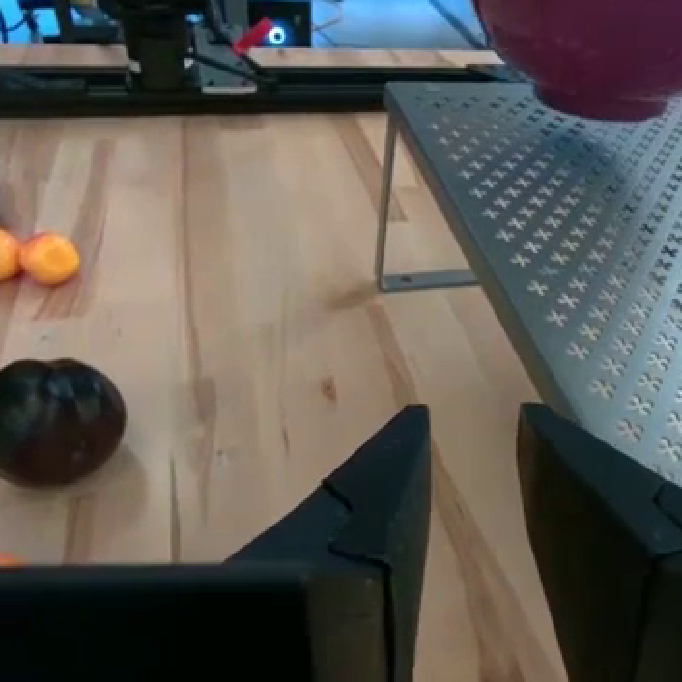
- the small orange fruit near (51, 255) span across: 32 mm
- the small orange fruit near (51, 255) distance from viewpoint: 387 mm
